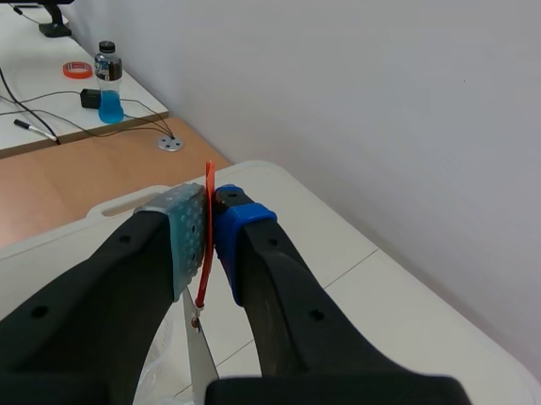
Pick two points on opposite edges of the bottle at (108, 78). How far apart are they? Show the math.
Real size ≈ 22.5 cm
Edge pixels: (108, 41), (109, 123)
Size in pixels = sqrt((109 - 108)^2 + (123 - 41)^2) = 82 px
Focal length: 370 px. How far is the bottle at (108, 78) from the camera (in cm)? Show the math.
Depth = focal length * real size / size in pixels = 370 * 22.5 / 82 = 101.5 cm
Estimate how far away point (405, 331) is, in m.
0.476
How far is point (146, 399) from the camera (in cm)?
36.6
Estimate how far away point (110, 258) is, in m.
0.080
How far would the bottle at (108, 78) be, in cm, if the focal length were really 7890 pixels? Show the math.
Depth = focal length * real size / size in pixels = 7890 * 22.5 / 82 = 2164.9 cm
